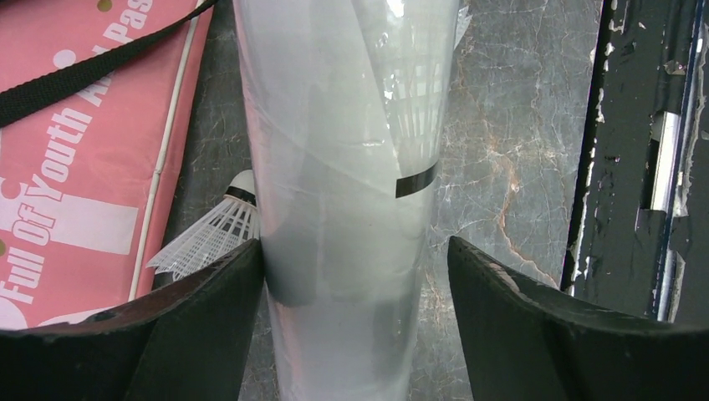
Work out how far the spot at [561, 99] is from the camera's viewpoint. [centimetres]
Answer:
~25.0 centimetres.
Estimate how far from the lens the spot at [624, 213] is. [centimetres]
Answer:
~24.9 centimetres.
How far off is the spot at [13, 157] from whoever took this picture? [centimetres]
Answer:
~19.3 centimetres.
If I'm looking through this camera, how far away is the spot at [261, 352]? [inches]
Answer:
~9.4 inches.
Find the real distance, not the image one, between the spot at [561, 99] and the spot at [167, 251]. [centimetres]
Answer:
~27.0 centimetres.
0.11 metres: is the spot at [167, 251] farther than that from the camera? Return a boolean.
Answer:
True
